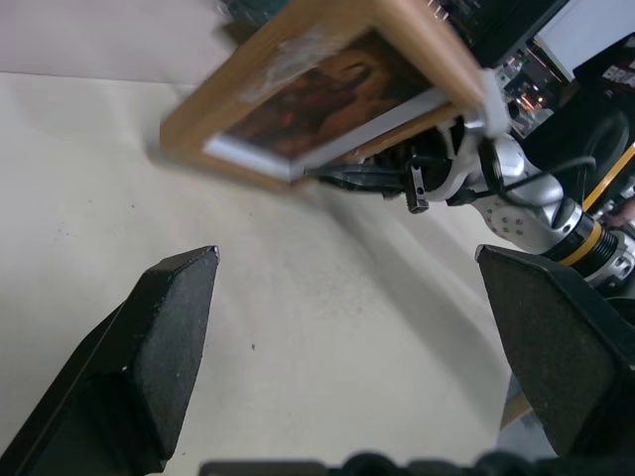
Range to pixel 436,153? Around 0.294 meters.
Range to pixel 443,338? Around 0.325 meters.
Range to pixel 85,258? Around 0.185 meters.
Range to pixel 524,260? Around 0.086 meters.
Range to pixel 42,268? Around 0.171 meters.
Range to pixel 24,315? Around 0.156 meters.
